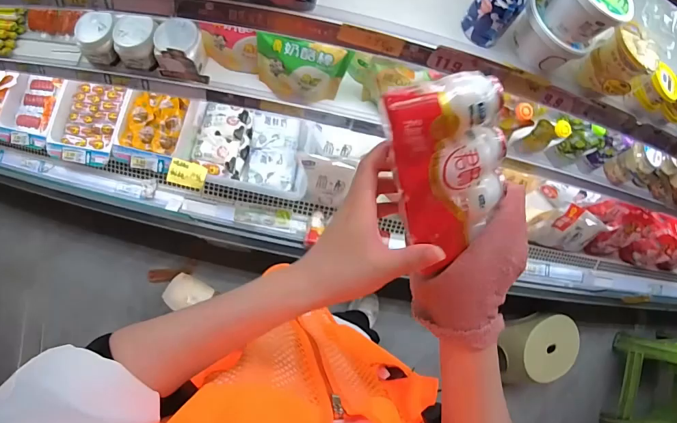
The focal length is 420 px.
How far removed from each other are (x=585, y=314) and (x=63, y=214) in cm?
192.0

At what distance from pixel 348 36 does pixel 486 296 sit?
0.38m

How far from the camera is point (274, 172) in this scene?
39.63 inches

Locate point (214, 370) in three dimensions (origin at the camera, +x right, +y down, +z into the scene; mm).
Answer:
(-101, 135, 326)

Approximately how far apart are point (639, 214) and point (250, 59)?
114.1cm

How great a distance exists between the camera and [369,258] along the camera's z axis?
29.8cm

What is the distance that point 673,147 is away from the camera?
599 mm

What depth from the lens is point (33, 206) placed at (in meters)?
1.04

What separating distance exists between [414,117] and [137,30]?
607 millimetres

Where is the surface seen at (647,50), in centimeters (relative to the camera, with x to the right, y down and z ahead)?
(44.6, -21.6, 44.5)

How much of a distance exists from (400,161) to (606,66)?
1.443ft

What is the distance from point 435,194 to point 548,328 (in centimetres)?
117.0

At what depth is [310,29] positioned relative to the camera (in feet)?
1.73

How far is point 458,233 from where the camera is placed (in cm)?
34.3

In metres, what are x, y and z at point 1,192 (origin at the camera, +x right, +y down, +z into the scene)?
(-1.017, -0.039, 0.975)

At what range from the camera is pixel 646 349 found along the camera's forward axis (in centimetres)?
131.3

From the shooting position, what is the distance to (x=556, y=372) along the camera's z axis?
46.89 inches

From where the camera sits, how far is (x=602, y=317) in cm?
149.1
